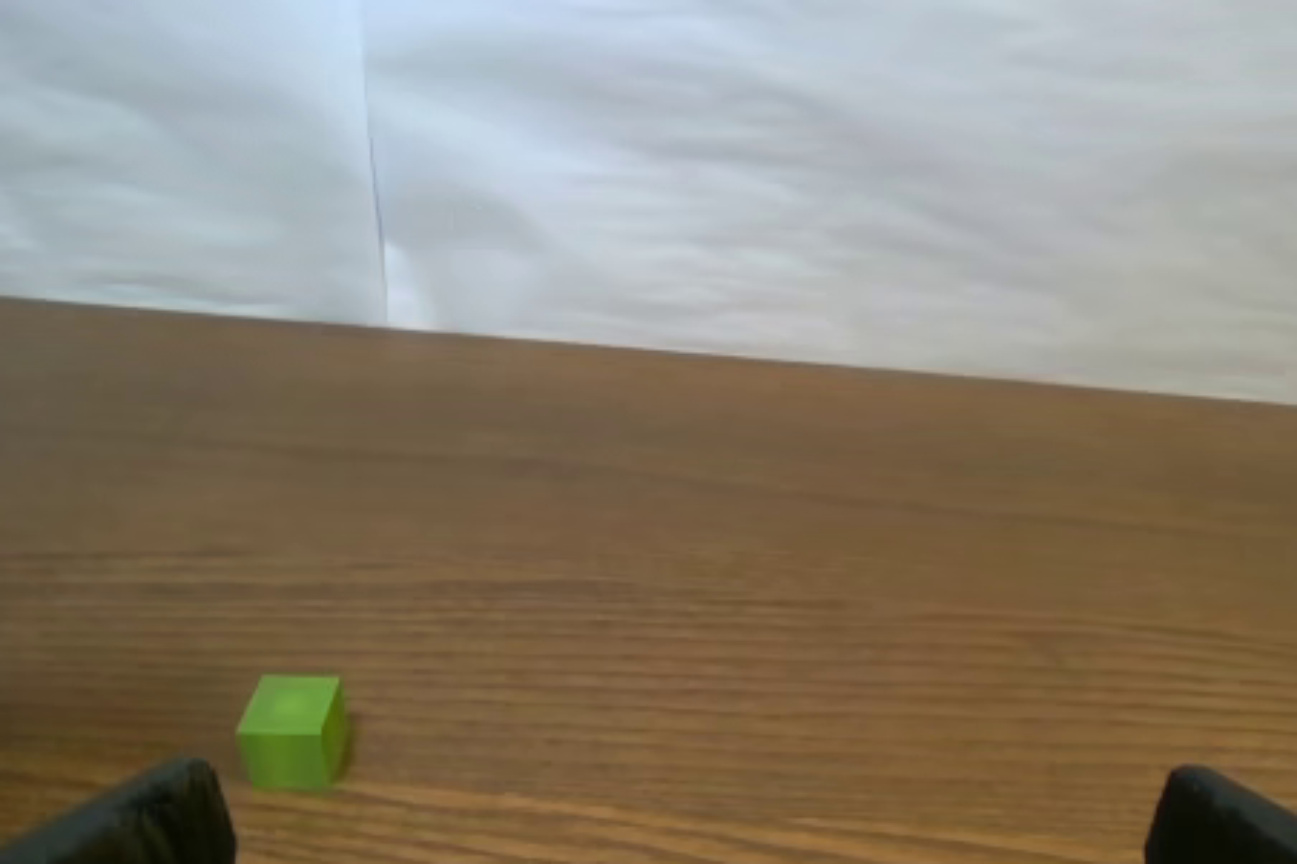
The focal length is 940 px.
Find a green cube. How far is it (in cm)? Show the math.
Pixel: (296, 730)
Edges: (294, 675), (294, 787)
Apparent size = 787 − 675 = 112 px
True size ≈ 3.7 cm
Depth = focal length × true size / apparent size = 940 × 3.7 / 112 = 31.1 cm
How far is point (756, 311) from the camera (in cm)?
62.2
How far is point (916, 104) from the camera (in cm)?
54.5
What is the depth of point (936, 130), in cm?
55.2
